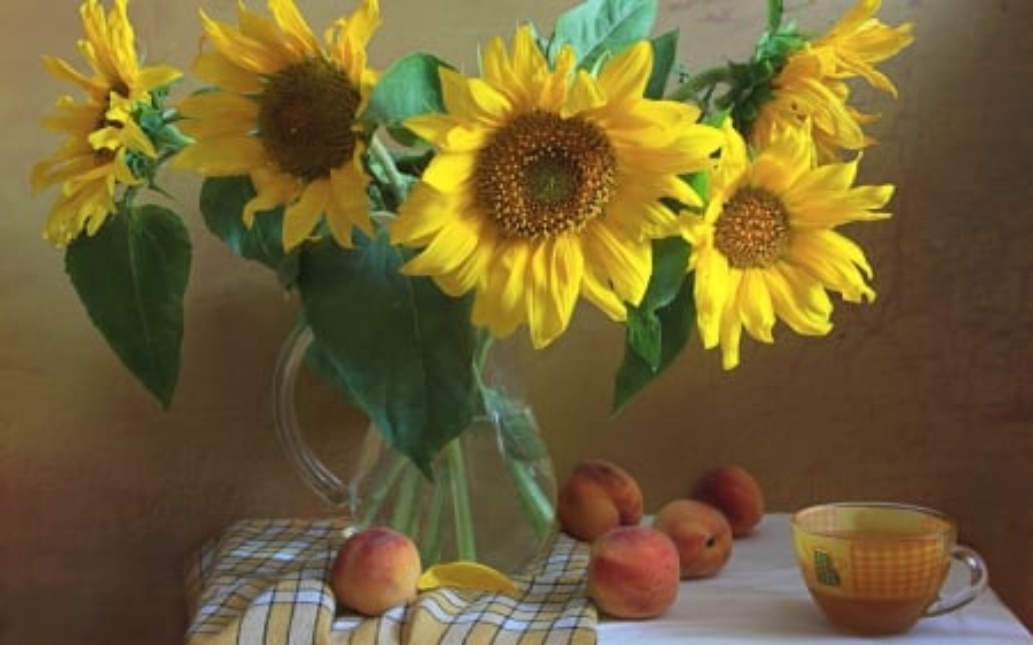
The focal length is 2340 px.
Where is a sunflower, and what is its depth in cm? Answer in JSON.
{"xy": [549, 187], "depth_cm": 146.9}
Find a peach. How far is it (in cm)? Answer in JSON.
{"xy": [632, 572], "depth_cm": 161.8}
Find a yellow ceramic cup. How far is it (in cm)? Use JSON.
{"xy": [882, 563], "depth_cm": 157.1}
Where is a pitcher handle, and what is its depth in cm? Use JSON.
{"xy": [292, 425], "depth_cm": 175.8}
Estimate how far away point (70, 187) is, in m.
1.54
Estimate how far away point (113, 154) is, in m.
1.55
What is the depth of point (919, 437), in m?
1.93
